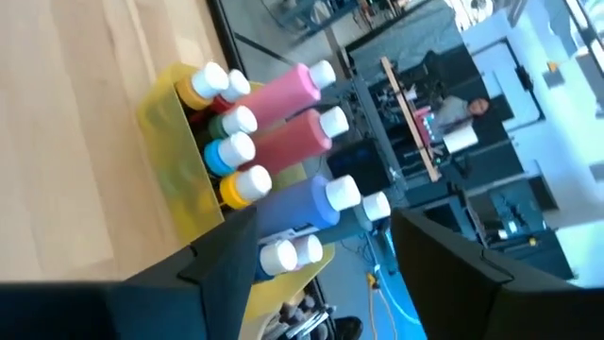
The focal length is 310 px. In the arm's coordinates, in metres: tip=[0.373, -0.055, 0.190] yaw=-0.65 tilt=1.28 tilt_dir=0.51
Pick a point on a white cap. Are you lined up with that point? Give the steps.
White cap: at (343, 193)
Spot straight below the gripper: (66, 317)
Error right in the image: about 0.118 m
Error up in the image: about 0.104 m
Image right, in the arm's axes = (cos(yaw), sin(yaw)) = (cos(-0.65), sin(-0.65)) = (0.796, -0.605)
Image up, in the arm's axes = (-sin(yaw), cos(yaw)) = (0.605, 0.796)
Move = error right * image right + error up * image up = 0.118 * (0.796, -0.605) + 0.104 * (0.605, 0.796) = (0.157, 0.011) m
Target = tip + move = (0.373, -0.055) + (0.157, 0.011) = (0.530, -0.044) m
Length of the move = sqrt(0.157^2 + 0.011^2) = 0.157 m
Lined up (within 0.02 m)? 0.157 >= 0.02, so no
